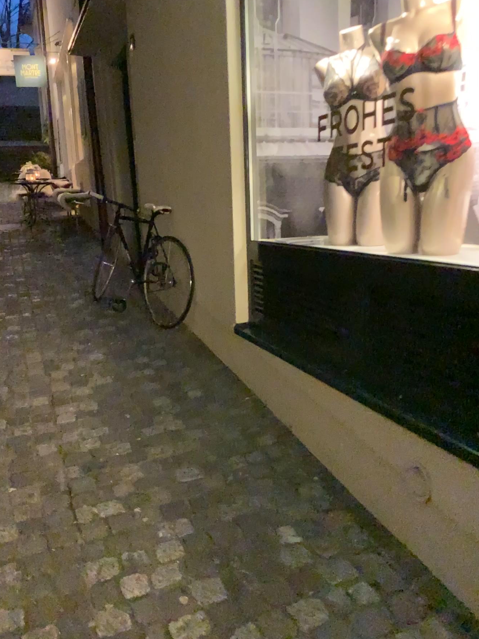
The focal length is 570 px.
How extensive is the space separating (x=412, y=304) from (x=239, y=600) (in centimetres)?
104

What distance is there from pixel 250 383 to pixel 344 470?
0.96 meters

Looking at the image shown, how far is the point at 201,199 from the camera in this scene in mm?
3497

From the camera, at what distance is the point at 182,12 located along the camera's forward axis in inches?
141

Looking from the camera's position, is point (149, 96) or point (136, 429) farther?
point (149, 96)

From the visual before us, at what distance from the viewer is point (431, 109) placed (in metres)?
2.01

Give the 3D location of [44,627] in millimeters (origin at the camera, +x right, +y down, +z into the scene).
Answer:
(-546, 860, 1614)

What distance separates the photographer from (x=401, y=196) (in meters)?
2.23

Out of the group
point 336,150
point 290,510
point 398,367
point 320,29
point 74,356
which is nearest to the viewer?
point 398,367

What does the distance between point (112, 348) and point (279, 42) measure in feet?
6.93

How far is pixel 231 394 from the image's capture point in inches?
120

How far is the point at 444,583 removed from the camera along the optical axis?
1708 millimetres

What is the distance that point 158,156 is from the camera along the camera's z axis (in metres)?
4.44

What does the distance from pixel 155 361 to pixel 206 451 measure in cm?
115

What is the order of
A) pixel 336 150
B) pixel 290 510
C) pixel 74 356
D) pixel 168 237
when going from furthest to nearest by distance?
1. pixel 168 237
2. pixel 74 356
3. pixel 336 150
4. pixel 290 510

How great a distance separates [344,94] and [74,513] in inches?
80.5

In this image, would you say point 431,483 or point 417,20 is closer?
point 431,483

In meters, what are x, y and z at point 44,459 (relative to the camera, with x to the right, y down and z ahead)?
(-0.83, 0.60, 2.45)

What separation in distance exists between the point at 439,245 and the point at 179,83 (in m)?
2.39

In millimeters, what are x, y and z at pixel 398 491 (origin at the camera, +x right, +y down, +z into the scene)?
(517, 559, 1869)

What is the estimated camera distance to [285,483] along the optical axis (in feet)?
7.36

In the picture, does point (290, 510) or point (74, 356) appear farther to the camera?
point (74, 356)

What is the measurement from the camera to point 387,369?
6.50 ft
